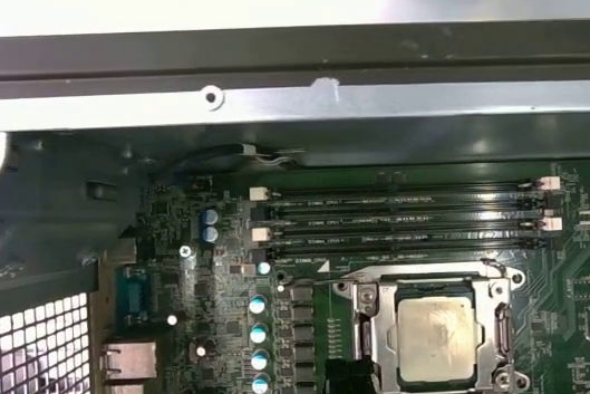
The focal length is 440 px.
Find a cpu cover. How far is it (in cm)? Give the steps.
Location: (374, 328)
Edges: (354, 343), (511, 333)
Size in the image = √((511 − 354)² + (343 − 333)²) = 157 px
Physical size ≈ 8.2 cm
Distance = focal length × physical size ÷ size in the image = 440 × 8.2 ÷ 157 = 23.0 cm
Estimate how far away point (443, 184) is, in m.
0.24
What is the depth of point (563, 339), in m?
0.24
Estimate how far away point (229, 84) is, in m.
0.09
